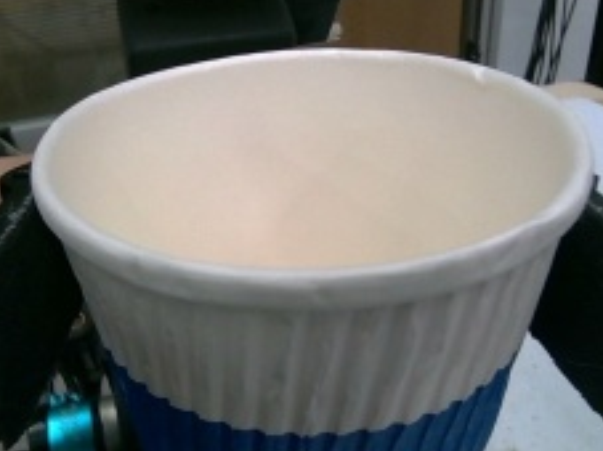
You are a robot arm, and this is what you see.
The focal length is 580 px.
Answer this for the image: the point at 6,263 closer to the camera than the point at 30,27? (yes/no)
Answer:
Yes.
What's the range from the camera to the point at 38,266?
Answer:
8.0 cm.
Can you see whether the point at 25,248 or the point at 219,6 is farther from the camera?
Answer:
The point at 219,6.
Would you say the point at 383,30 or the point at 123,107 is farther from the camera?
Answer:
The point at 383,30.
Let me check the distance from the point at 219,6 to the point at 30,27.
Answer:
205.5 cm.
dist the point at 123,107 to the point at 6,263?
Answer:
3.3 cm.
